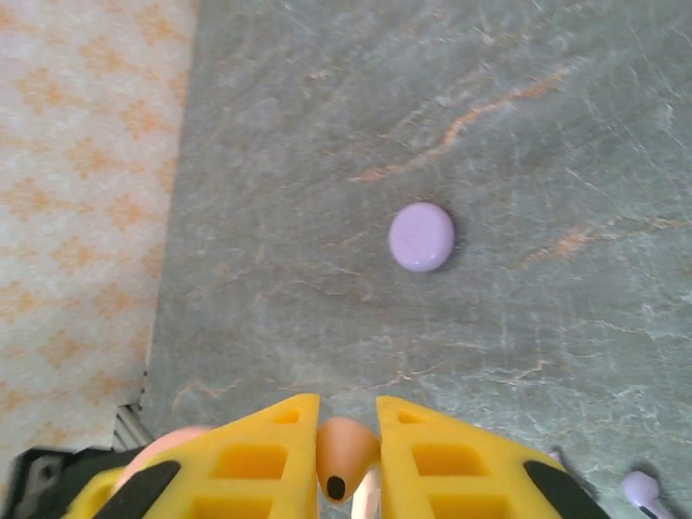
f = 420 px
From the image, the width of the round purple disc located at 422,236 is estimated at 4.9 centimetres.
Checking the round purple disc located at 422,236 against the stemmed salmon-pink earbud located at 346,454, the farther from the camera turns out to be the round purple disc.
